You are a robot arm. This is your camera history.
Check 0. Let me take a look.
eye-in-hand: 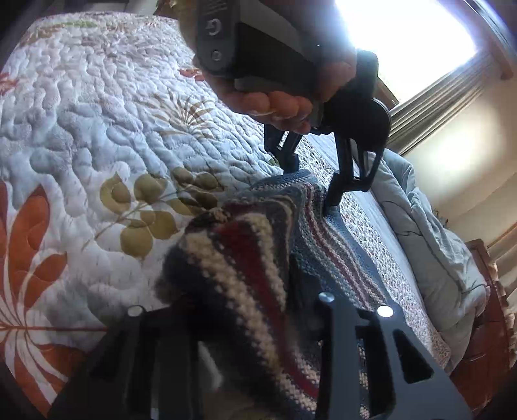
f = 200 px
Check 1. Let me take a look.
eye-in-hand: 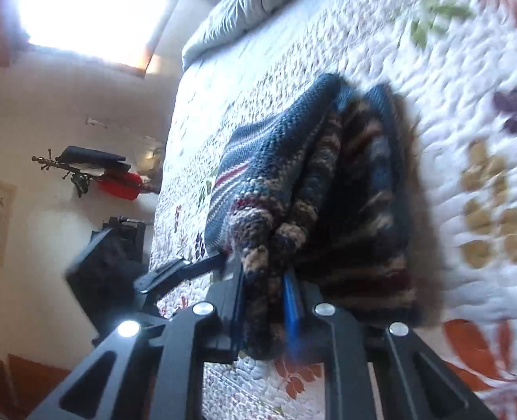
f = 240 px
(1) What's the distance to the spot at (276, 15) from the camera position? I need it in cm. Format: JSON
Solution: {"value_cm": 53.4}
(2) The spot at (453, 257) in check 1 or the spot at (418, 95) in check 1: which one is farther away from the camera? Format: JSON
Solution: {"value": "spot at (418, 95) in check 1"}
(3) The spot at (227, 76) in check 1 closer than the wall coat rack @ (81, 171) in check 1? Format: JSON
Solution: {"value": true}
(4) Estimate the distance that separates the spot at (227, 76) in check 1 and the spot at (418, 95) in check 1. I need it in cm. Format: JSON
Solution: {"value_cm": 73.6}
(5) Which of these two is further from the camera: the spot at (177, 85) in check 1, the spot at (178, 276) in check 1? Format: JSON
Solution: {"value": "spot at (177, 85) in check 1"}
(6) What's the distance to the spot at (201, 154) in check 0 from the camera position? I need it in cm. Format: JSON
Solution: {"value_cm": 17.0}
